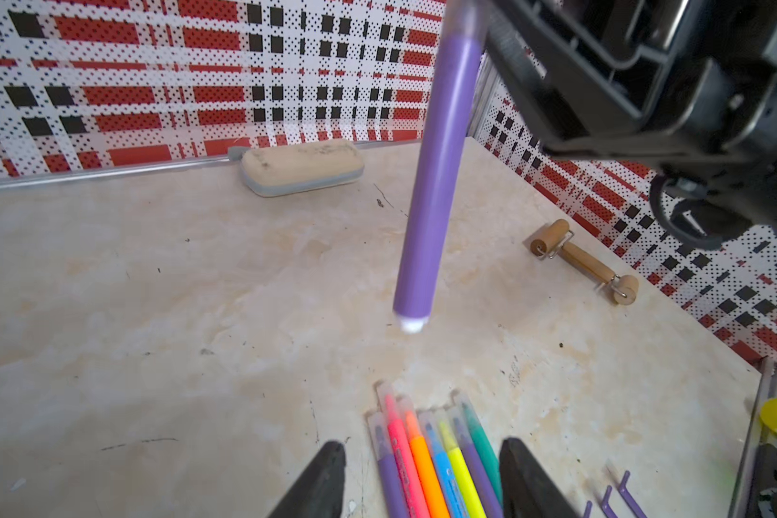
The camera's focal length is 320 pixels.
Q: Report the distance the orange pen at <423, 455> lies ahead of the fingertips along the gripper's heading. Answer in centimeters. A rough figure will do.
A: 12 cm
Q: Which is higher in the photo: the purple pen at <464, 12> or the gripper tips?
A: the purple pen at <464, 12>
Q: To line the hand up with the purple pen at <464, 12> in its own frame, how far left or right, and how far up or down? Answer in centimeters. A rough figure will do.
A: right: 1 cm, up: 11 cm
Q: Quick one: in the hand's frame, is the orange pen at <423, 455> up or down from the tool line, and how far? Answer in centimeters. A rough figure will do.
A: down: 17 cm
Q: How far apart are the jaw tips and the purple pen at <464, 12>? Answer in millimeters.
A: 130 mm
